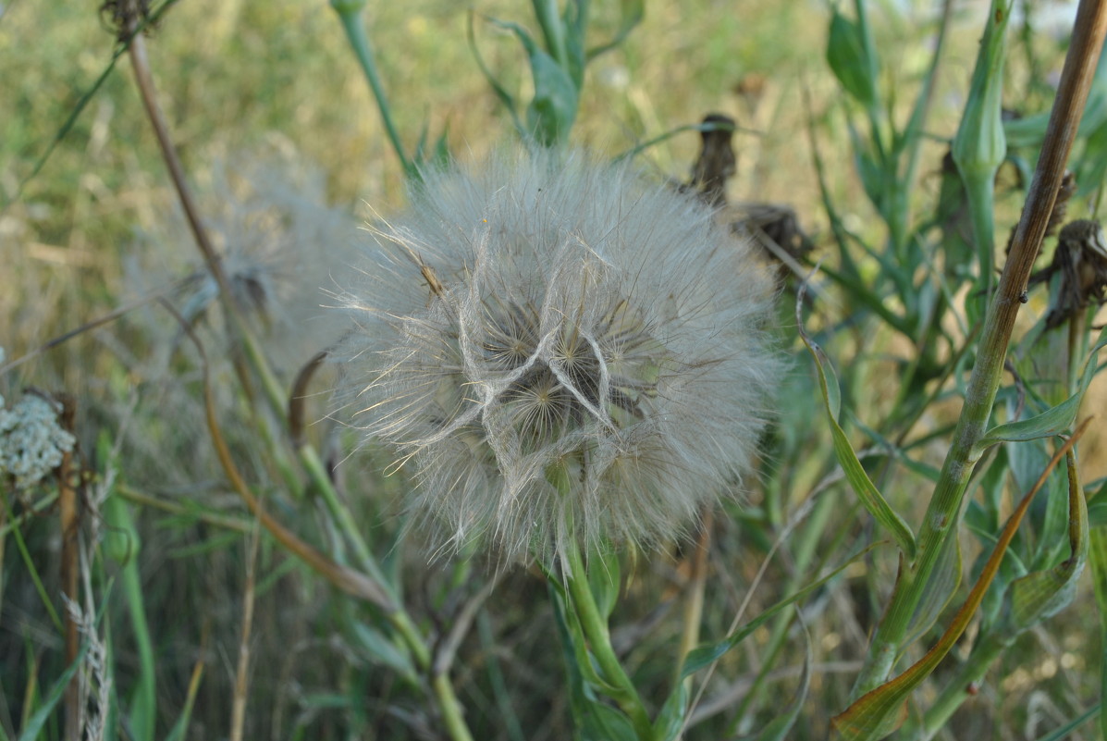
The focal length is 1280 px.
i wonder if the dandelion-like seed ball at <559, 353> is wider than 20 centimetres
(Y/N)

N

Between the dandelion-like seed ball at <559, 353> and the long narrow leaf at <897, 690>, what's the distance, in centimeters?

9.6

